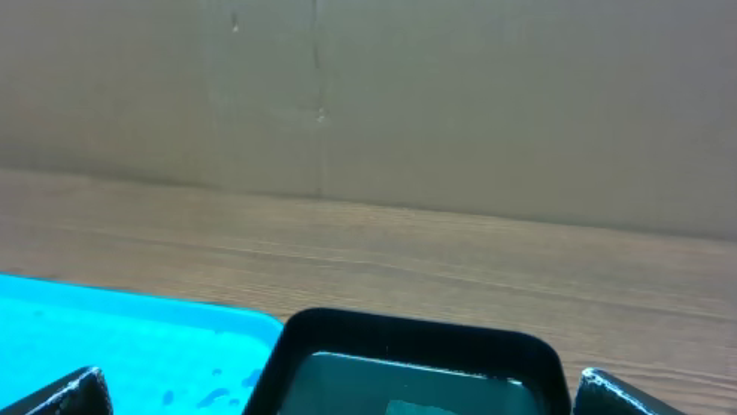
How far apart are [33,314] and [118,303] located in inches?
2.84

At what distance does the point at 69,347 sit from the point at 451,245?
378 millimetres

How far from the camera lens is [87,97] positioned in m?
0.664

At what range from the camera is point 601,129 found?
556 millimetres

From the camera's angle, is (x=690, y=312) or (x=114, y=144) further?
(x=114, y=144)

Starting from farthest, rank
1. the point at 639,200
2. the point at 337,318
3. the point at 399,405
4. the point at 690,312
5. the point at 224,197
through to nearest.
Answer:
the point at 224,197
the point at 639,200
the point at 690,312
the point at 337,318
the point at 399,405

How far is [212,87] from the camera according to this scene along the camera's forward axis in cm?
61.8

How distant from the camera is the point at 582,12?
0.509 metres

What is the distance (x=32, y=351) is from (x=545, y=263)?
18.65 inches

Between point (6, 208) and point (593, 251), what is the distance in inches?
28.49

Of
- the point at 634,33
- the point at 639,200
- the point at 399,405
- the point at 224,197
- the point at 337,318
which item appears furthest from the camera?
the point at 224,197

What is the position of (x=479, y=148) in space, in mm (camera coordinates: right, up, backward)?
(132, 70, -591)

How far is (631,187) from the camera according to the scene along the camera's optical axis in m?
0.579

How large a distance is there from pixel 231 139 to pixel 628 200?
50.1 cm

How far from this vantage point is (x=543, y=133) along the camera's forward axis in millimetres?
570

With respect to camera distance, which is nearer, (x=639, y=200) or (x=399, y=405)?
(x=399, y=405)

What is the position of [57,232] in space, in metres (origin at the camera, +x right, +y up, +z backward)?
(-0.367, -0.029, -0.546)

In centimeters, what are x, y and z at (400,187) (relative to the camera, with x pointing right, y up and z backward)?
(4.1, 2.6, -63.2)

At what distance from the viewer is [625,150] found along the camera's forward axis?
0.561 metres

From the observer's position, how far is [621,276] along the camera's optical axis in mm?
491

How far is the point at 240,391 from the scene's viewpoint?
32.7 centimetres

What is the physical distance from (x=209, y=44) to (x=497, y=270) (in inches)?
17.08

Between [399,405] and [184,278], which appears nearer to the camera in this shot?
[399,405]
